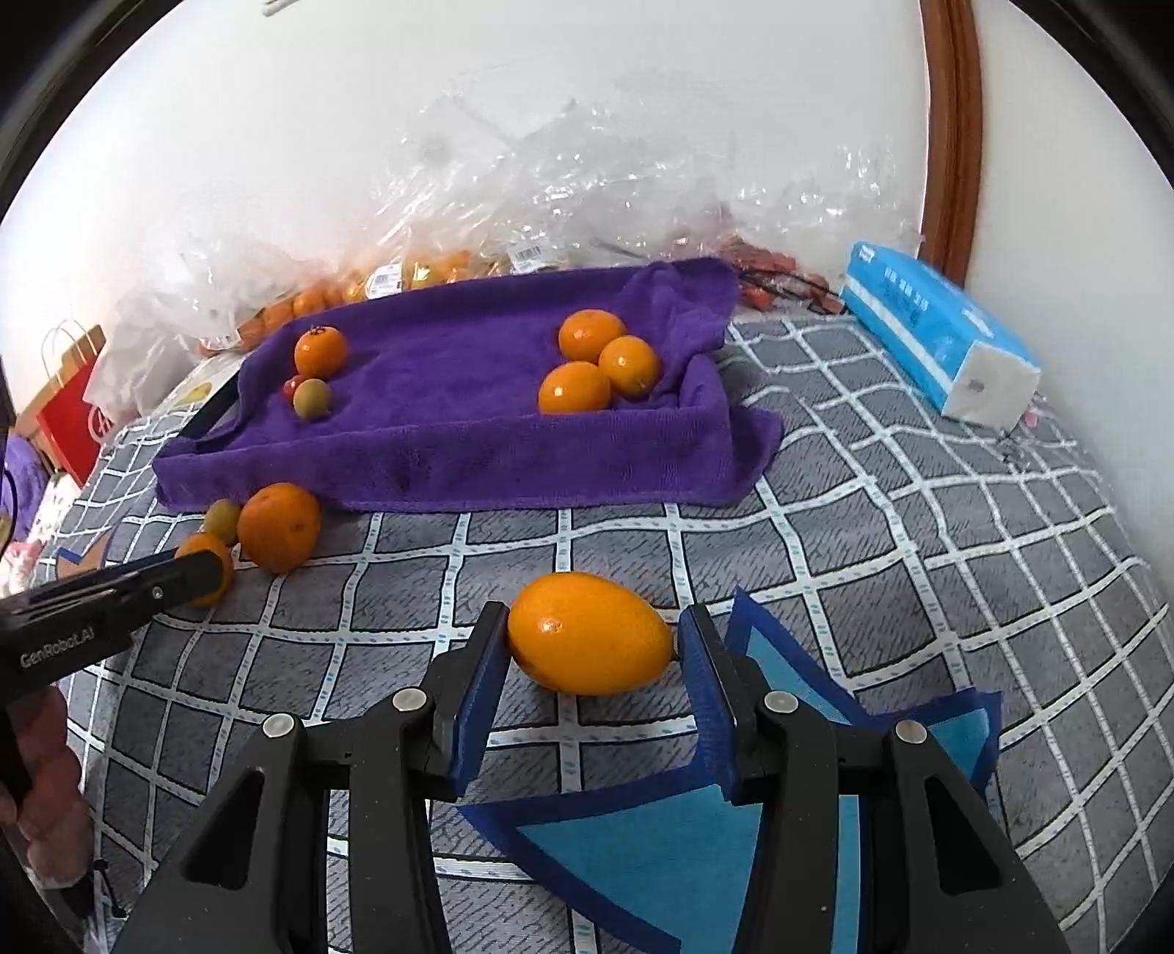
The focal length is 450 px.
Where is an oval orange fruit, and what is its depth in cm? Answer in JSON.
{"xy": [588, 632], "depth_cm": 10.0}
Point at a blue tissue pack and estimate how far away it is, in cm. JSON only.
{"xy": [932, 338], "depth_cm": 20.0}
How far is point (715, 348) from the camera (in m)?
0.195
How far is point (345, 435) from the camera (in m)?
0.167
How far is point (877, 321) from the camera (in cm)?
25.6
